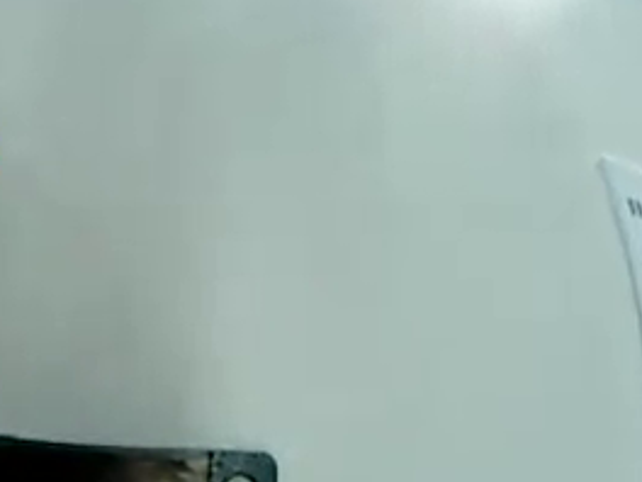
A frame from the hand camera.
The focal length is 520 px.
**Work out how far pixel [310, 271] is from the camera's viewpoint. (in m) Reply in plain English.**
Pixel [310, 271] sits about 0.228 m away.

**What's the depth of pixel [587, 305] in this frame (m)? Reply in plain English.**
0.275 m or so.

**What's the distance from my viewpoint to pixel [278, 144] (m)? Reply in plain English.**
It's 0.253 m away.

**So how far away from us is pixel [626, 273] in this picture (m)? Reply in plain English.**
0.299 m, roughly.

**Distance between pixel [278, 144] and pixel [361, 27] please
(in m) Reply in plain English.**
Best guess: 0.117 m.

